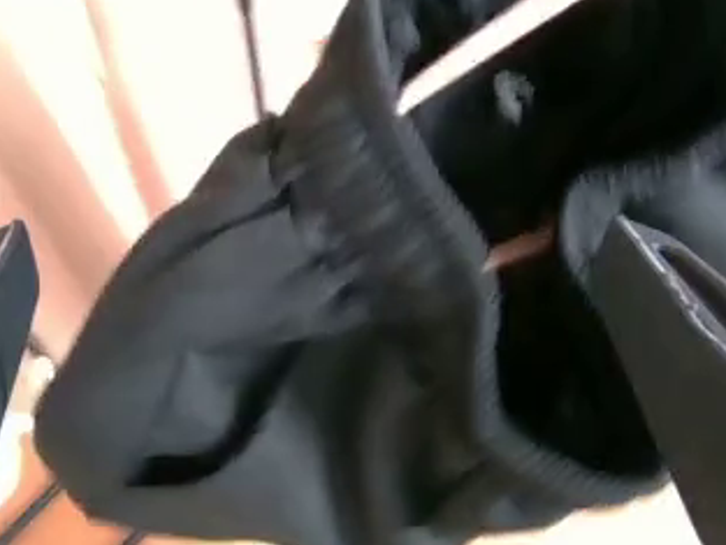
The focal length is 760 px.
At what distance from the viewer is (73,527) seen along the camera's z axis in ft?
3.97

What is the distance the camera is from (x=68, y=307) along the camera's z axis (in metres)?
1.17

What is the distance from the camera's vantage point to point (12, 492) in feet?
4.09

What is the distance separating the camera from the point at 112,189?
1085mm

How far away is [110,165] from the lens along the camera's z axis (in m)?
1.07

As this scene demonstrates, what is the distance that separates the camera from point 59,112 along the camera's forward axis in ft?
2.93

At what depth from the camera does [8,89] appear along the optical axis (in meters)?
0.83

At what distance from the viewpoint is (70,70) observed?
0.92 m
